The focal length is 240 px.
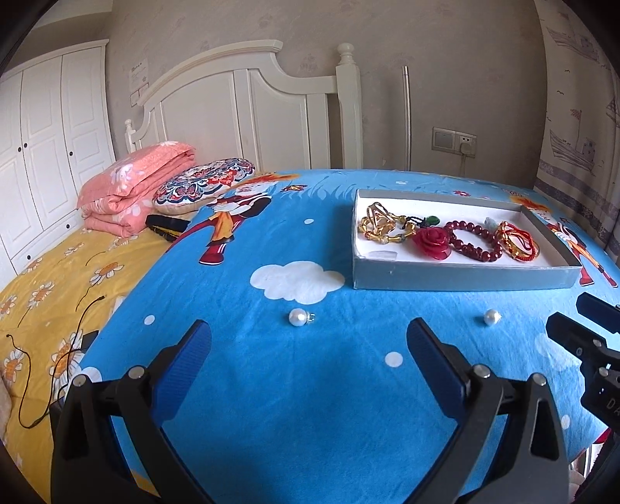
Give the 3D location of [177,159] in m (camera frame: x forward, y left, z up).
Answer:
(0.976, 0.646, 0.471)

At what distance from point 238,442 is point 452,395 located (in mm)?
119

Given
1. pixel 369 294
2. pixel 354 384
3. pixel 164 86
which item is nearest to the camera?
pixel 354 384

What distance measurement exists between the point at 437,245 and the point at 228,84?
106.6 cm

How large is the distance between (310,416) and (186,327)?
0.428ft

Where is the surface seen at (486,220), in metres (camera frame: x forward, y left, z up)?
(0.272, -0.254, 0.051)

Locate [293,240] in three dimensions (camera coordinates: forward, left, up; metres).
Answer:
(0.288, 0.018, 0.018)

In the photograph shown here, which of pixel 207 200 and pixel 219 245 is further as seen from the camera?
pixel 207 200

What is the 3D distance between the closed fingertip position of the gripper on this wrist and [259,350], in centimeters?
6.0

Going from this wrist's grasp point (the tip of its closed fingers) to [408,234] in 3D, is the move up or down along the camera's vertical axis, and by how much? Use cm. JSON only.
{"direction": "up", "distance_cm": 5.9}

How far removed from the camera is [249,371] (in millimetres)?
149

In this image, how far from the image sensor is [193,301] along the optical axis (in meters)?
0.211

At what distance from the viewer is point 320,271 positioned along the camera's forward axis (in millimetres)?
234

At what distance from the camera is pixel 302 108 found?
79.2 cm

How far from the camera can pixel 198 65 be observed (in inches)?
30.60

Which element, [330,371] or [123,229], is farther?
[123,229]

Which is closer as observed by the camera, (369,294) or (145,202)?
(369,294)

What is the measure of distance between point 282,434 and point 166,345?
122 millimetres

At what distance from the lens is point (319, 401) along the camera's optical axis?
128 mm

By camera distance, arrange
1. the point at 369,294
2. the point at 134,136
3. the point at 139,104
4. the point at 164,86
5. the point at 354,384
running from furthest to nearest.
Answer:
the point at 134,136 > the point at 139,104 > the point at 164,86 > the point at 369,294 > the point at 354,384

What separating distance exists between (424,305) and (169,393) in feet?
0.625

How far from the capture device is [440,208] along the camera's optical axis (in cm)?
30.5

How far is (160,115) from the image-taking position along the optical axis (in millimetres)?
1018

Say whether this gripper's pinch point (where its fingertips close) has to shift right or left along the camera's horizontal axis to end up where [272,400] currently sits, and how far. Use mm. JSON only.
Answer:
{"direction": "left", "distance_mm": 23}

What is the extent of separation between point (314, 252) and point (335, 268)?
1.46 inches

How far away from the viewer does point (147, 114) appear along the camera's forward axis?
104.1 centimetres

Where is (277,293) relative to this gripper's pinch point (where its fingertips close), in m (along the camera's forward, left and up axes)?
(0.083, 0.029, 0.000)
